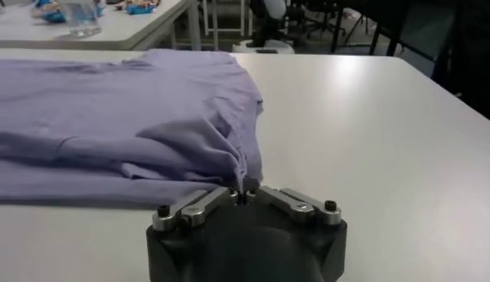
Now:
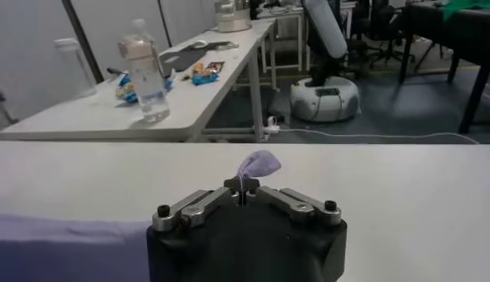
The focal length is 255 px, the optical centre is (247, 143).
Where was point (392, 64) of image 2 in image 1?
[325, 36]
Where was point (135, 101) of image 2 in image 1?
[59, 20]
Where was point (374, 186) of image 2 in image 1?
[291, 75]
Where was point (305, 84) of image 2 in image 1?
[246, 45]
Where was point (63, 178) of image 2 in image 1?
out of view
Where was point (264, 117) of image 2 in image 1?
hidden
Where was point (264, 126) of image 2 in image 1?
hidden
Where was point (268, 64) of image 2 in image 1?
[210, 26]
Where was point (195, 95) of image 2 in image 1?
[130, 20]
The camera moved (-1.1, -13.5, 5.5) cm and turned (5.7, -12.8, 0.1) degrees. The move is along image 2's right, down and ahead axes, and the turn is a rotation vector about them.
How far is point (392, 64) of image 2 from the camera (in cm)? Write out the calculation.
Match in image 1: (325, 36)
Lens distortion: small
Without the rotation = (325, 36) rotated by (-5.7, 12.8, -0.1) degrees = (388, 56)
Parallax in y = 56 - 64 = -8 px, too small to triangulate
Estimated depth ~ 323.2 cm
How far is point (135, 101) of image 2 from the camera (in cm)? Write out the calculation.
Match in image 1: (59, 20)
Lens distortion: small
Without the rotation = (59, 20) rotated by (-5.7, 12.8, -0.1) degrees = (141, 63)
Parallax in y = 63 - 101 = -38 px
Pixels from centre = 63 - 143 = -80 px
Depth = (focal length * move down - pixels from centre * move ahead) / parallax = (255 * (-13.5) - (-80) * 5.5) / (-38) = (-3442.5 - (-440)) / (-38) = -3002.5 / (-38) = 79.0 cm
